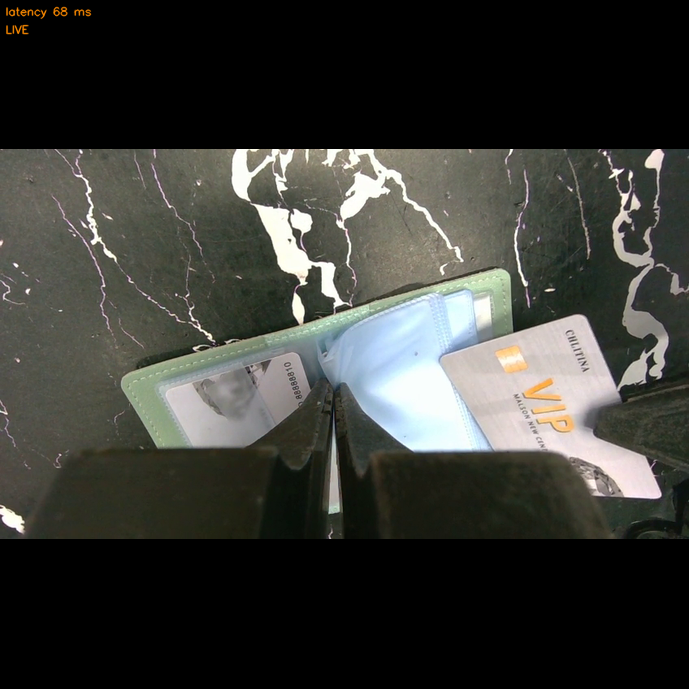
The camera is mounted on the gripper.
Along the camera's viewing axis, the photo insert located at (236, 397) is 5.7 inches out.
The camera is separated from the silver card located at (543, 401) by 5.3 inches.
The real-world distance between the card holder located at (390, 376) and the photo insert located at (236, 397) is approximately 2.5 inches.
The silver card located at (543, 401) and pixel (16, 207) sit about 7.8 inches from each other.
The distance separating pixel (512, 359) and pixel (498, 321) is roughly 0.9 inches.
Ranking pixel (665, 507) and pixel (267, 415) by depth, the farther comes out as pixel (665, 507).
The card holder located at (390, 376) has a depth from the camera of 5.8 inches.
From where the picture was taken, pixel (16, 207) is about 4.5 inches away.
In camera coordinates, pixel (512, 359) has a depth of 5.2 inches.
